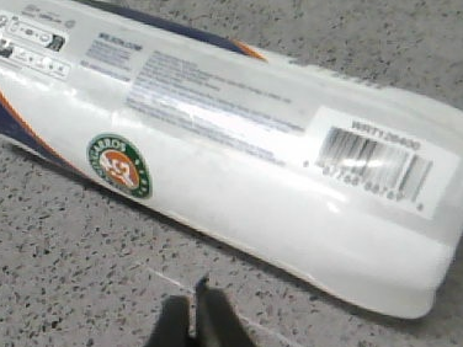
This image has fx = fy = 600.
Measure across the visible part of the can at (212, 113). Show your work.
Real size ~ 6.9 cm
Endpoints: (169, 215), (243, 43)
Size in pixels = sqrt((243 - 169)**2 + (215 - 43)**2) = 187 px
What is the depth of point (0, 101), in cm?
24.1
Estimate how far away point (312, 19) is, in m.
0.326
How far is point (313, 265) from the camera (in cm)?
20.2
